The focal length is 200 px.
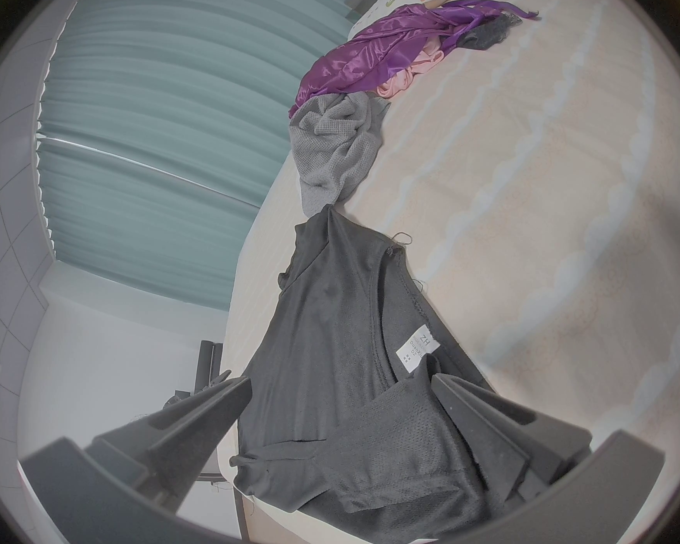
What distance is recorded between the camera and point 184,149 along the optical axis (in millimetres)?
1114

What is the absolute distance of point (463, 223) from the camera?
0.135 meters

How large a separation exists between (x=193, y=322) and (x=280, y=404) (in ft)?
8.909

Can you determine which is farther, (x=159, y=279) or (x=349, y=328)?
(x=159, y=279)

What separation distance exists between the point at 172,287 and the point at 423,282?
2.963 metres

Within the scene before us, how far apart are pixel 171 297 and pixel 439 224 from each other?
3.104 m

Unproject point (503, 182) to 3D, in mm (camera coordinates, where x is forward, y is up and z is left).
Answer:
(113, 65, -117)

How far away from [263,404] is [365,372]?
27.4cm

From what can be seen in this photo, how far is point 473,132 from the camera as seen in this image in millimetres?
141

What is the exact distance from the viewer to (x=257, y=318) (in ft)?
1.661

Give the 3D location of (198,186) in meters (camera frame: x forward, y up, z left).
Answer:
(1.360, 0.707, 1.153)

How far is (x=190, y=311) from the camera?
2.292 m

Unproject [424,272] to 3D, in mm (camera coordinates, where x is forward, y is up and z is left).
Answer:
(154, 0, -68)

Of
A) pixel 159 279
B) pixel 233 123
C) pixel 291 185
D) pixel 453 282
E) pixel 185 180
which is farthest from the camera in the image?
pixel 159 279

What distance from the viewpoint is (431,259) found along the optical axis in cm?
15.2

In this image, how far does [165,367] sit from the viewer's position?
1649 millimetres

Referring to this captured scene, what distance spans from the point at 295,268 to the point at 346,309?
0.153 m

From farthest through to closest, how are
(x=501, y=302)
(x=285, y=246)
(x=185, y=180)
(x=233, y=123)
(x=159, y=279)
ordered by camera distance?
(x=159, y=279)
(x=185, y=180)
(x=233, y=123)
(x=285, y=246)
(x=501, y=302)

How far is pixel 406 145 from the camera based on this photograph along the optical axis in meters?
0.215

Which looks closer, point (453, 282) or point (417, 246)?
point (453, 282)

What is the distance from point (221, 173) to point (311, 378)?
1.680 meters

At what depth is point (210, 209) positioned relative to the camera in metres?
1.527

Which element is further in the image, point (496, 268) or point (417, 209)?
point (417, 209)
